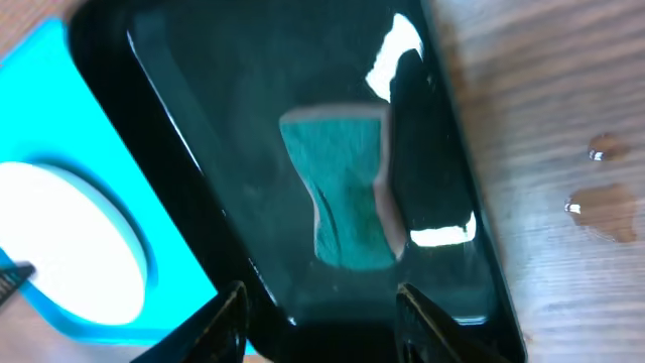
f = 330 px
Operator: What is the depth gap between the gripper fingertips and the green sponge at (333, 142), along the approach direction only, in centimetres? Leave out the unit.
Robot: 9.5
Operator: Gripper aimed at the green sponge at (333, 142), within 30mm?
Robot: yes
